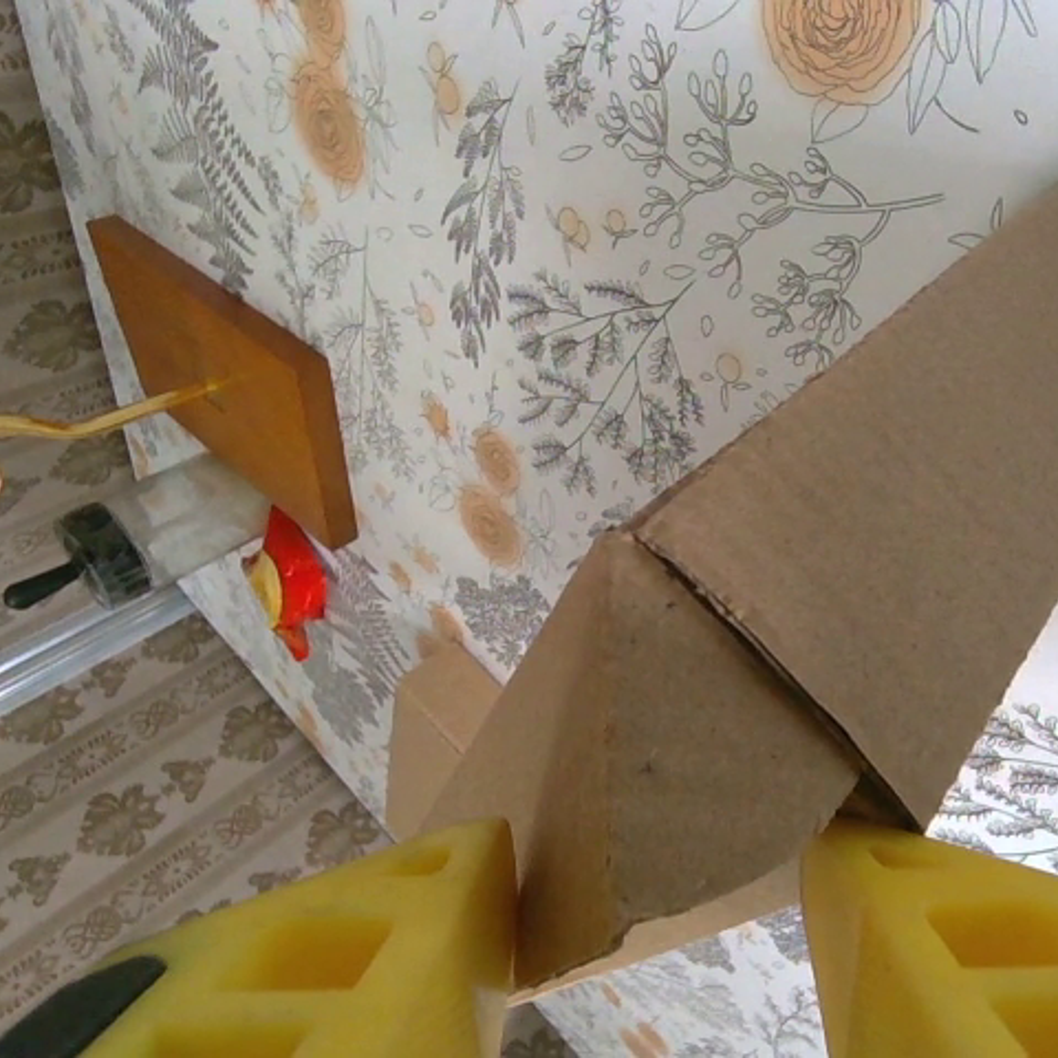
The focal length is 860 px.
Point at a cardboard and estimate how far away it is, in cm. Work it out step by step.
Location: (803, 638)
Opposite edges: (716, 459), (958, 771)
Apparent span = √((958 − 716)² + (771 − 459)²) = 395 px
Physical span ≈ 4.0 cm
Distance = focal length × physical span ÷ apparent span = 860 × 4.0 ÷ 395 = 8.7 cm
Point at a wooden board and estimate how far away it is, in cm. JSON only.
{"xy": [267, 424], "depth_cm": 45.7}
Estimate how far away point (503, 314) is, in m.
0.310
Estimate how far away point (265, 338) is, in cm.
42.1
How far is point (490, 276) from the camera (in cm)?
30.5
